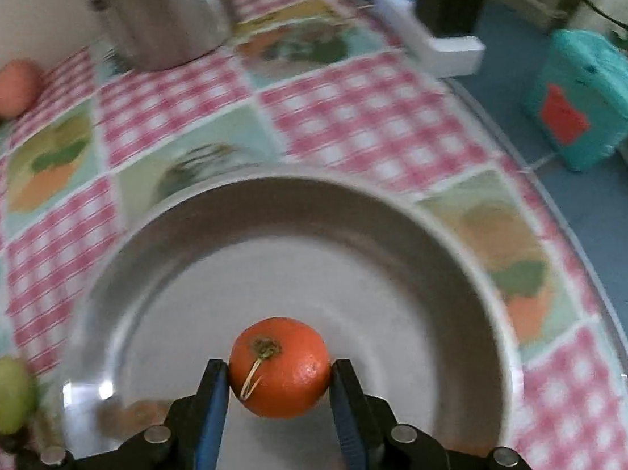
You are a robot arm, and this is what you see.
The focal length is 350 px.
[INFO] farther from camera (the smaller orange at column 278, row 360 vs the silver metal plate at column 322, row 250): the silver metal plate
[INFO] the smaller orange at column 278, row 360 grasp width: 3.5 centimetres
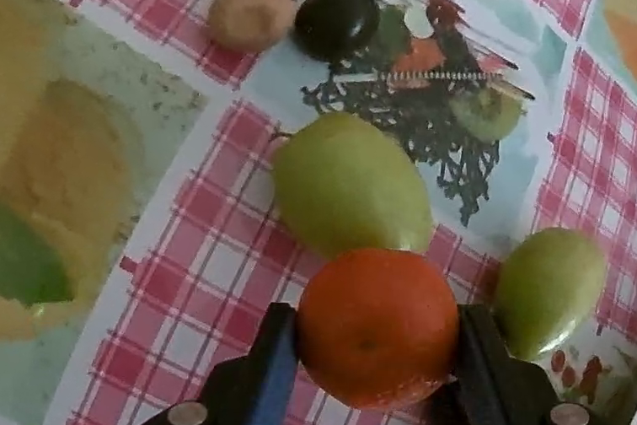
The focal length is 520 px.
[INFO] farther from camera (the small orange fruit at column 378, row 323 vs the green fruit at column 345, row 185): the green fruit
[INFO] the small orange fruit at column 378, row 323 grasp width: 3.6 centimetres
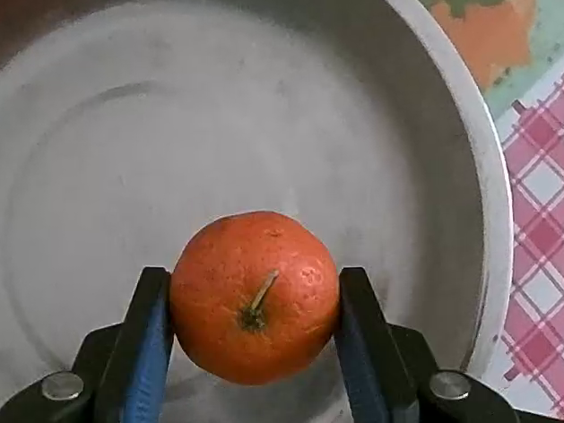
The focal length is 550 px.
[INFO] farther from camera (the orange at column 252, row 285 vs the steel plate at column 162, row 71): the steel plate
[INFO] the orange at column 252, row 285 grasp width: 3.4 centimetres
